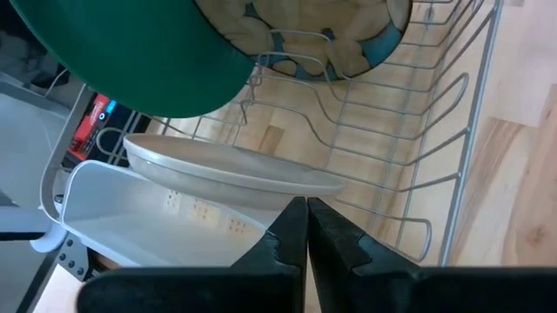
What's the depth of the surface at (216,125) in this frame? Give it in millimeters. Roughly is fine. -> 381 mm.
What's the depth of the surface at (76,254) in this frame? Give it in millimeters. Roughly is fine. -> 373 mm.
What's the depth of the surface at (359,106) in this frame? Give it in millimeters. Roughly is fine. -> 326 mm.
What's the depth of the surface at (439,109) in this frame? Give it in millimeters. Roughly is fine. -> 298 mm.
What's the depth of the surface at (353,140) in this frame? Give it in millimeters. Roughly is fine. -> 319 mm.
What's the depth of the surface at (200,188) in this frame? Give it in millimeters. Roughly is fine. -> 177 mm.
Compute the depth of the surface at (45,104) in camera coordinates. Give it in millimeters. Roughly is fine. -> Its depth is about 1685 mm.
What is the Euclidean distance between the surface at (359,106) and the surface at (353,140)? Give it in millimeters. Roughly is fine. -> It comes to 41 mm.
